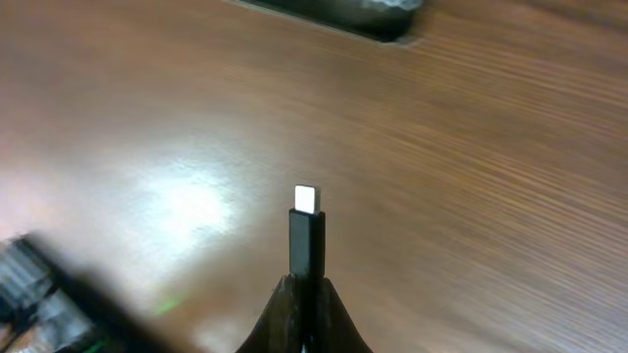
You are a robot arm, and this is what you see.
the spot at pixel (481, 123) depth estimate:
0.157 meters
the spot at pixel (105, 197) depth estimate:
0.313 meters
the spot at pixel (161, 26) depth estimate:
0.253 meters
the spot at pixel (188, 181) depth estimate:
0.256 meters
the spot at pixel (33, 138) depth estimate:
0.368 meters
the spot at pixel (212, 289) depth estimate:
0.257 meters
